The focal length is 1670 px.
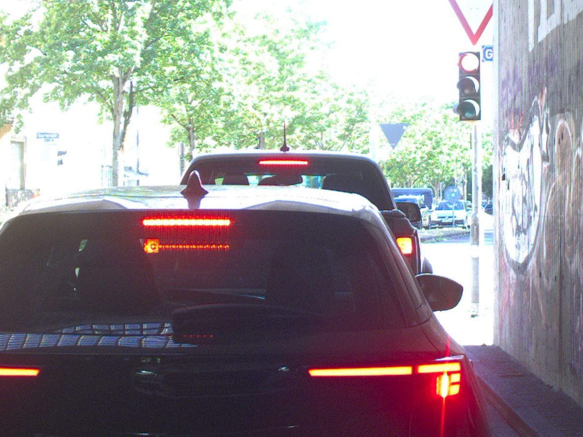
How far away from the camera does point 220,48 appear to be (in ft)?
186

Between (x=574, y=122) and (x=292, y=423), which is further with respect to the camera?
(x=574, y=122)

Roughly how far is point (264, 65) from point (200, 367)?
6346 cm

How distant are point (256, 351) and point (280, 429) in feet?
0.93

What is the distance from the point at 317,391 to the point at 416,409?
1.00 ft

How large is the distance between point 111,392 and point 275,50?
207 ft

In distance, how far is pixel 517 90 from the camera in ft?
50.0

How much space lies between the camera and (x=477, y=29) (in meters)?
19.6

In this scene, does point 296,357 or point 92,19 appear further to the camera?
point 92,19

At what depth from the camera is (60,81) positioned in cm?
5832

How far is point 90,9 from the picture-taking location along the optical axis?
177 feet

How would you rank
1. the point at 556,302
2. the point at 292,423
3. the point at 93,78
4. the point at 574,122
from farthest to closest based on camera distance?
the point at 93,78 > the point at 556,302 > the point at 574,122 > the point at 292,423

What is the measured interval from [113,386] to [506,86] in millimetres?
11960

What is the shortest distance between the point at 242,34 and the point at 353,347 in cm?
6357

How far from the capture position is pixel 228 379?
4.33 m

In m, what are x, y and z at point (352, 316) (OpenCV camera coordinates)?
(0.16, 0.26, 4.48)

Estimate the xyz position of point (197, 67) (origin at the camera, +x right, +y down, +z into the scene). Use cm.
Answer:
(-340, -543, 6065)

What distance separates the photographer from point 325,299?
4.67 m

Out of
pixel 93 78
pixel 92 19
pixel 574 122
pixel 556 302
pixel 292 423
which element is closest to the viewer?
pixel 292 423

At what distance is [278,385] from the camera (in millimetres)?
4274

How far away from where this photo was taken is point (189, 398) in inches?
169

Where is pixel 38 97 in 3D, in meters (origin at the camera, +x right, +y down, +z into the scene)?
(-8.58, -4.09, 57.00)

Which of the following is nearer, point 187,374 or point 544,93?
point 187,374
